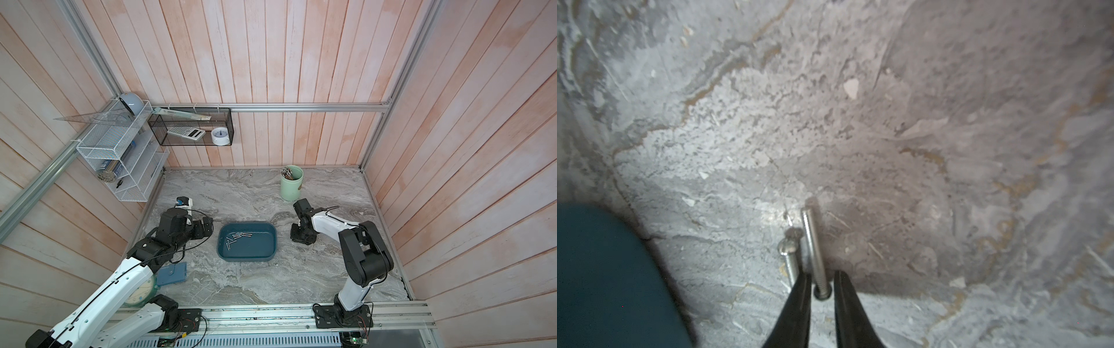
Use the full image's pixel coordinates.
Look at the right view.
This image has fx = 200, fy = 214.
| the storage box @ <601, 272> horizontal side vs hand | Left. |
